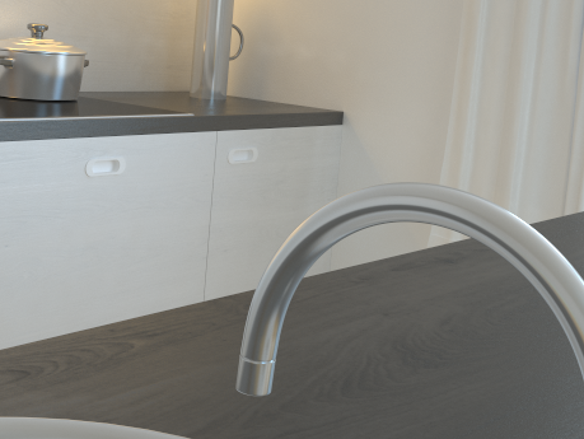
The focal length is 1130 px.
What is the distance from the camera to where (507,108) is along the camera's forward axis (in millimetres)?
3005

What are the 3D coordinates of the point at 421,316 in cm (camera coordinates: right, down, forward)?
(12, 9, 107)

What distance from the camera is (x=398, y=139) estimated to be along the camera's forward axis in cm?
330

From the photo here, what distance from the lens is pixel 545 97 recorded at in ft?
9.65

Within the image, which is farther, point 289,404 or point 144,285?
point 144,285

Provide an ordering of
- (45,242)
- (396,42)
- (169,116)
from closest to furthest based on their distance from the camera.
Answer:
1. (45,242)
2. (169,116)
3. (396,42)

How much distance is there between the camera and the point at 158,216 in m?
2.80

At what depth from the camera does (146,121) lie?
2.70m

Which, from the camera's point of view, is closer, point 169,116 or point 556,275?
point 556,275

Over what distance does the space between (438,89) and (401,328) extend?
89.2 inches

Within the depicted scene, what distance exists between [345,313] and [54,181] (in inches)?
61.5

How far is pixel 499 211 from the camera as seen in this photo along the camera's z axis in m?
0.36

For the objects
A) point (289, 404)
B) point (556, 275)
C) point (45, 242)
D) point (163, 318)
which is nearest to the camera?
point (556, 275)

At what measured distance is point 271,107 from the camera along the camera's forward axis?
3327 mm

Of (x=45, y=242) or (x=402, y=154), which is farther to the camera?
(x=402, y=154)

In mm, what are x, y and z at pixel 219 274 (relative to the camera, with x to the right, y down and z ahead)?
(-195, 144, 3045)

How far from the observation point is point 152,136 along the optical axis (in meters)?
2.73

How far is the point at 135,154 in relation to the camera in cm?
269

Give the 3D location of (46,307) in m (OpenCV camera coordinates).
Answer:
(-0.55, 0.19, 2.55)

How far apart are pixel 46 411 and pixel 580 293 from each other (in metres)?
0.48

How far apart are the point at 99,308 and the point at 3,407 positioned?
6.45 ft

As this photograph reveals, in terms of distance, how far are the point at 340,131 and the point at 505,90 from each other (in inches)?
23.1

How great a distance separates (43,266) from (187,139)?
528 mm
